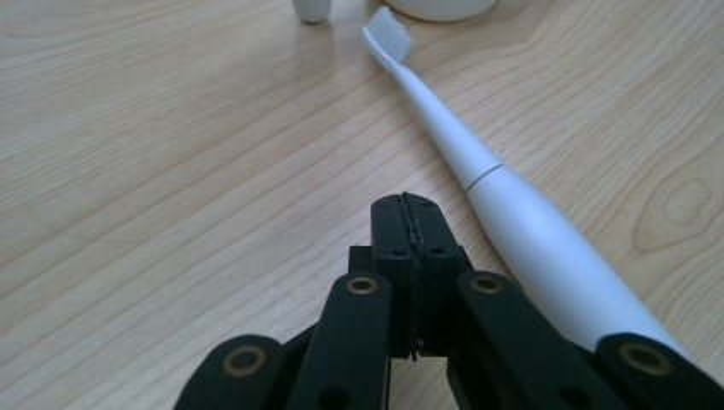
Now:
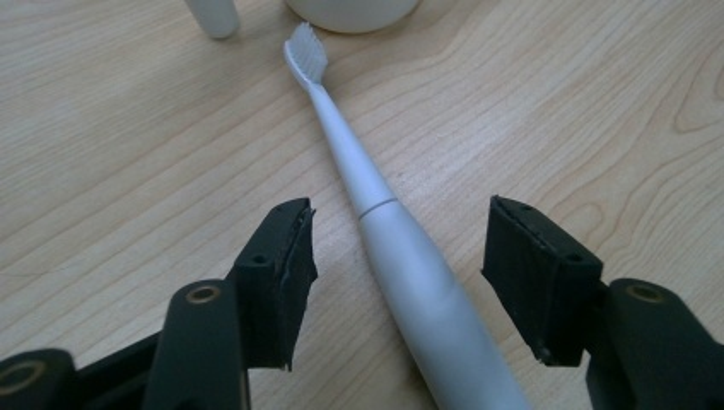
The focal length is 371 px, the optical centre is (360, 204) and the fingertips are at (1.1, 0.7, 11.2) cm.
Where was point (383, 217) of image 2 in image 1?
[497, 181]
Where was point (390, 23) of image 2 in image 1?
[476, 13]
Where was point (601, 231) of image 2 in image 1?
[711, 207]
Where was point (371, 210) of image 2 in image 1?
[482, 178]
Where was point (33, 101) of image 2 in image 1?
[129, 77]
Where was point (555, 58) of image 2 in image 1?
[638, 47]
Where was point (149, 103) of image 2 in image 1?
[244, 80]
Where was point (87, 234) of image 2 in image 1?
[188, 203]
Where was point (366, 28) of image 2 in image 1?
[454, 16]
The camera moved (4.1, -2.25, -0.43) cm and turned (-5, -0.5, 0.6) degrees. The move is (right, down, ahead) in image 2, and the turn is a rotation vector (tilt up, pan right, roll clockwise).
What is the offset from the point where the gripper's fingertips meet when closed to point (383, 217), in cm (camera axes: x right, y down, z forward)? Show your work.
Same point in image 1: (497, 181)
Lens distortion: small
Corrected for the turn = (497, 181) rotated by (5, 0.5, -0.6) degrees = (502, 147)
Disparity in x = 502 − 383 = 119 px
Pixels from centre = 502 − 360 = 142 px
Depth = (focal length × move right − pixels from centre × move ahead) / disparity = (371 × 4.1 − 142 × (-0.43)) / 119 = (1521.1 − (-61.06)) / 119 = 1582.16 / 119 = 13.3 cm
Right of the camera = (x − centre x) × depth / focal length = (383 − 360) × 13.3 / 371 = 0.8 cm
Down from the camera = (y − centre y) × depth / focal length = (217 − 204) × 13.3 / 371 = 0.5 cm
Offset = (right, down, depth) − fingertips = (0.8, 0.5, 13.3) − (1.1, 0.7, 11.2) = (-0.3, -0.2, 2.1) cm
Would the fingertips close on that exact spot? no
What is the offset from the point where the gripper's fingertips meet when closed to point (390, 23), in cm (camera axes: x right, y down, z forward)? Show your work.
Same point in image 1: (476, 13)
Lens distortion: small
Corrected for the turn = (476, 13) rotated by (5, 0.5, -0.6) degrees = (483, -32)
Disparity in x = 483 − 390 = 93 px
Pixels from centre = 483 − 360 = 123 px
Depth = (focal length × move right − pixels from centre × move ahead) / disparity = (371 × 4.1 − 123 × (-0.43)) / 93 = (1521.1 − (-52.89)) / 93 = 1573.99 / 93 = 16.9 cm
Right of the camera = (x − centre x) × depth / focal length = (390 − 360) × 16.9 / 371 = 1.4 cm
Down from the camera = (y − centre y) × depth / focal length = (23 − 204) × 16.9 / 371 = -8.2 cm
Offset = (right, down, depth) − fingertips = (1.4, -8.2, 16.9) − (1.1, 0.7, 11.2) = (0.3, -8.9, 5.7) cm
Would the fingertips close on that exact spot? no
